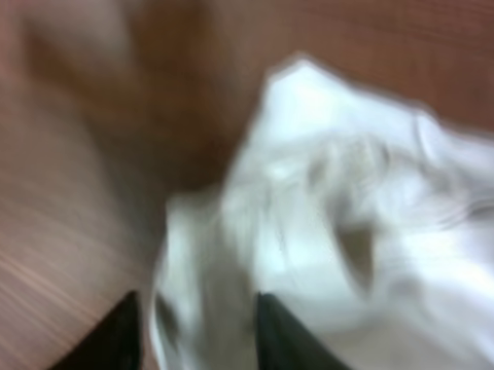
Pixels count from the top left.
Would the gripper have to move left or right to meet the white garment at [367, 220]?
Right

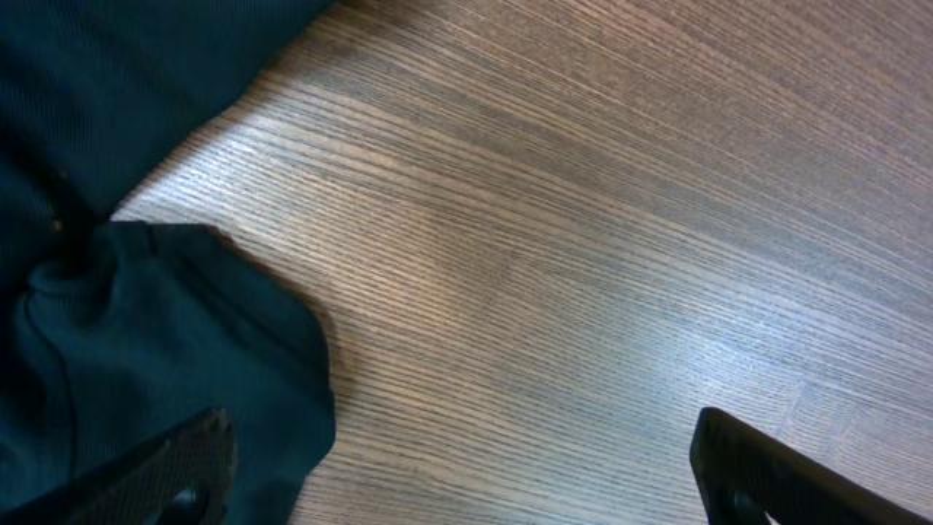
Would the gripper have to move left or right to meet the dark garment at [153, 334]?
Left

